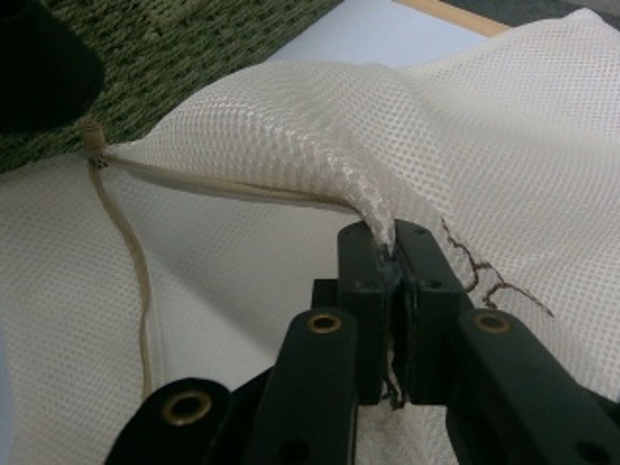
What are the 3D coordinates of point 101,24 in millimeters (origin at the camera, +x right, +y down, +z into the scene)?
(-124, -125, 263)

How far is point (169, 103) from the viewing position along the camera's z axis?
12.64 inches

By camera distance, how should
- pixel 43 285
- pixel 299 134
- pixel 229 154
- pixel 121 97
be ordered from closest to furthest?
pixel 299 134 → pixel 229 154 → pixel 43 285 → pixel 121 97

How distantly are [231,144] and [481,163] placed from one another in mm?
178

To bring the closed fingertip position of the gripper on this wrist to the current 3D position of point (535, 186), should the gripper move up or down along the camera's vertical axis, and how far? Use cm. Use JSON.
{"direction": "up", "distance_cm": 3.4}

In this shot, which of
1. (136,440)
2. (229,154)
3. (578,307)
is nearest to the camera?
(136,440)

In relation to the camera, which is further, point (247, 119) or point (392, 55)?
point (392, 55)

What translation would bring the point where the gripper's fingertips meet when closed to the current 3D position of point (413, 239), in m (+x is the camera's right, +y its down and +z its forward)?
(0.007, -0.005, -0.008)

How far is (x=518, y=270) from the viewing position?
0.223 metres

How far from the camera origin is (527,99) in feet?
0.940

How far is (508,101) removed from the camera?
0.949ft

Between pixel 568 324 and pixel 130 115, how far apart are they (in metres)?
0.306

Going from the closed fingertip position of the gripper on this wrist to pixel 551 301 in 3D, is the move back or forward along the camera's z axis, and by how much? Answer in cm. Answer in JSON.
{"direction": "forward", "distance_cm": 10.1}

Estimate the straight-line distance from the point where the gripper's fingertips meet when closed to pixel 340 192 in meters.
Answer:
0.024

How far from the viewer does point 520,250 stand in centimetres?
22.8

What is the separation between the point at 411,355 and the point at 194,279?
19.8 cm

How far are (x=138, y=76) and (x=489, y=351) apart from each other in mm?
299

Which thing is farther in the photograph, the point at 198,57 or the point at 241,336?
the point at 198,57

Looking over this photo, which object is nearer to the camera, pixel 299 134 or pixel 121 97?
pixel 299 134

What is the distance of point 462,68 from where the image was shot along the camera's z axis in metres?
0.311

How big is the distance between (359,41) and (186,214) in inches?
8.32

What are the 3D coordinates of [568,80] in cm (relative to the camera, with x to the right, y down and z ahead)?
(18.5, -10.9, 28.5)

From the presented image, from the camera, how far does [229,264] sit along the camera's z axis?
0.255m

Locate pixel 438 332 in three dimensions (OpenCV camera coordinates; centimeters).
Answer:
(2.4, 1.9, 7.7)

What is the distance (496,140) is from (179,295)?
0.223m

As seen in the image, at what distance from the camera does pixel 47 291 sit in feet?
0.772

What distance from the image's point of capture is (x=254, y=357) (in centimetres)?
23.2
